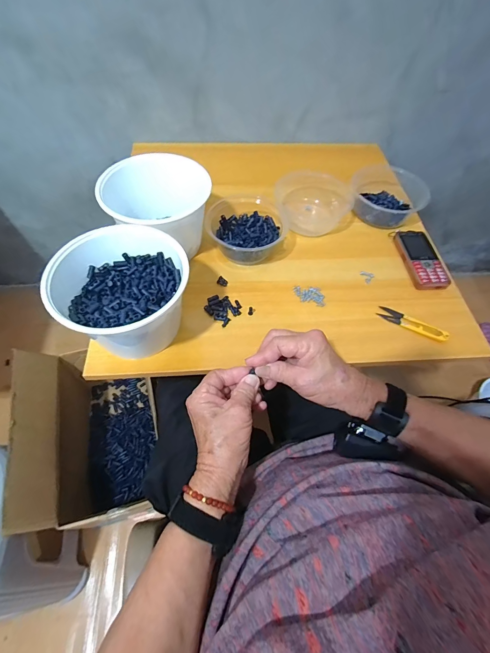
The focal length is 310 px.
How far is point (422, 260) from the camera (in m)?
0.543
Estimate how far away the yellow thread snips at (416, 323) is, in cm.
48.4
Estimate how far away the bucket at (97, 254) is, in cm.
42.5
